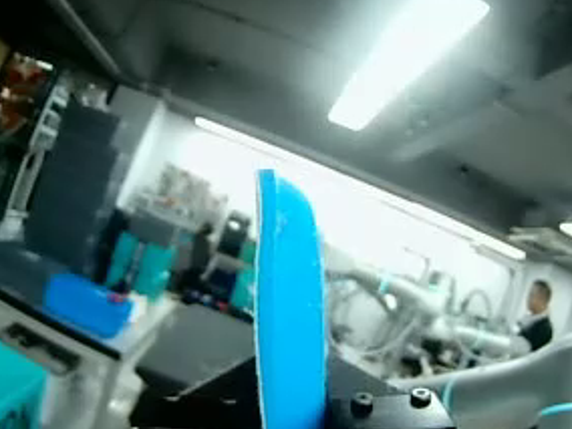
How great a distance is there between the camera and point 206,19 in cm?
406.4

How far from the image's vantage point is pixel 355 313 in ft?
15.889

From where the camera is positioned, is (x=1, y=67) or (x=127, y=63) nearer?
(x=1, y=67)

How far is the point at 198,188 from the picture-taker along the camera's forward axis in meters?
5.562

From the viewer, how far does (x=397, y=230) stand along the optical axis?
573.9 cm

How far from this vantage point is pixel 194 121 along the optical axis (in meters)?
5.750

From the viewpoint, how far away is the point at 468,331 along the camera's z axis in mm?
1671

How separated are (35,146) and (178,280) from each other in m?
2.302

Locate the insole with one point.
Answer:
(291, 395)

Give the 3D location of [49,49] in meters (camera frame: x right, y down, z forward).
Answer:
(-2.979, -2.049, 4.470)

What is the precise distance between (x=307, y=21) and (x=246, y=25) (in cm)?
76.5

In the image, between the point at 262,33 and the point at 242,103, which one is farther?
the point at 242,103

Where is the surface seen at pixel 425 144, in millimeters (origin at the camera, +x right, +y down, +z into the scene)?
(1531, -768, 4460)

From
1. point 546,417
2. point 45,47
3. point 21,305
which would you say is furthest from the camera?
point 45,47

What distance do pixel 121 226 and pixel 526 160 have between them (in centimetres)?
407.2

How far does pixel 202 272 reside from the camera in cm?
495.4

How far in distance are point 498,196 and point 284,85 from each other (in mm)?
3248

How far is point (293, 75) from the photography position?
183.40 inches
